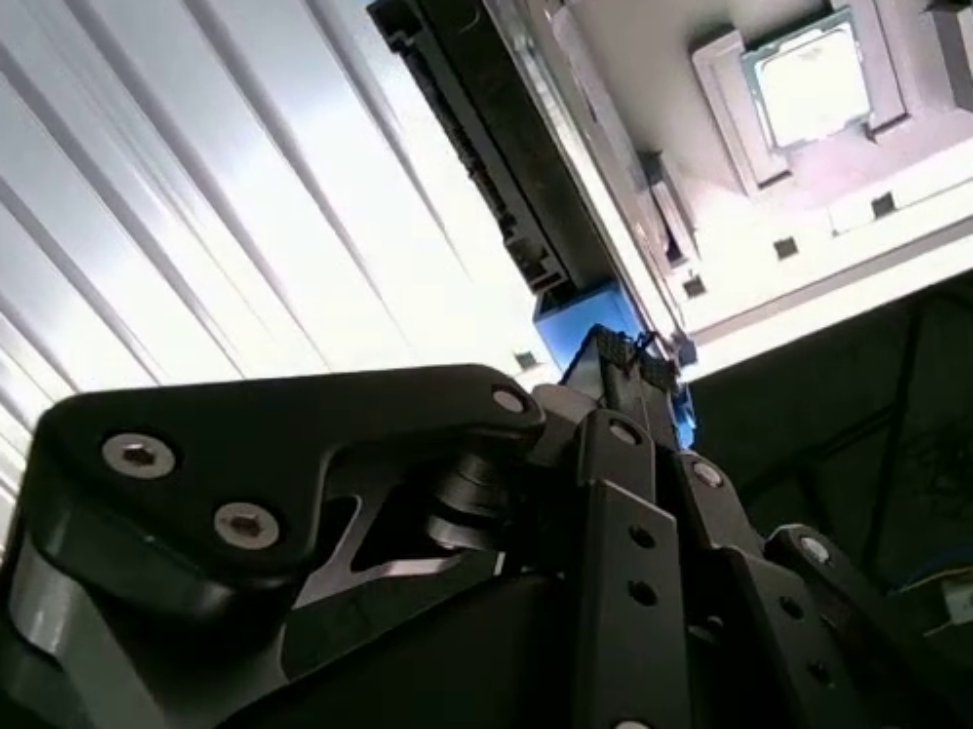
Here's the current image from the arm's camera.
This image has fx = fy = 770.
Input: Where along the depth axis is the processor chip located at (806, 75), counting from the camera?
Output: 25.8 cm.
